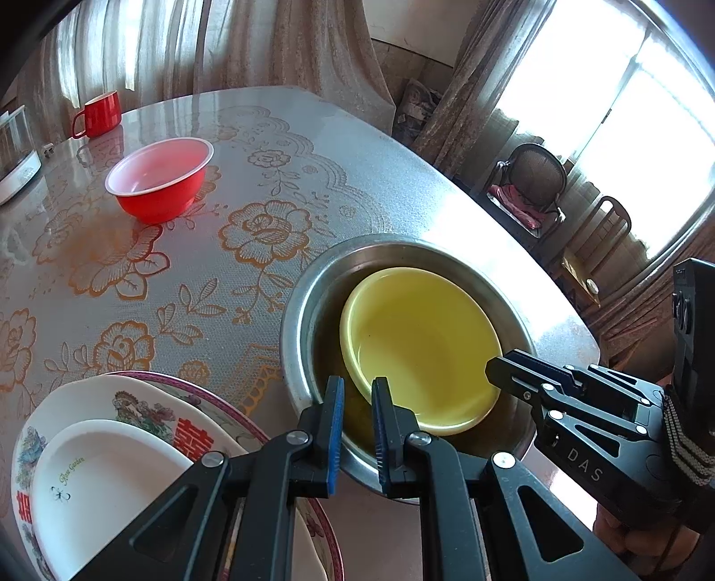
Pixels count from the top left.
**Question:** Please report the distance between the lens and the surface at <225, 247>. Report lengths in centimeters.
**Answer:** 21.5

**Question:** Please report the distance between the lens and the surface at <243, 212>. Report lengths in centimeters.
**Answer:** 24.3

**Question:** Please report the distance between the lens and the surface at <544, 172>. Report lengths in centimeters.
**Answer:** 143.1

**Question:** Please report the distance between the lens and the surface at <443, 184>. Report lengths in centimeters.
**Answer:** 39.8

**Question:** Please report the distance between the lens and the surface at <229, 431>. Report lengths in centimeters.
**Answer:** 12.6

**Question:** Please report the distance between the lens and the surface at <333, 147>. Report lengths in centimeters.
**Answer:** 37.0

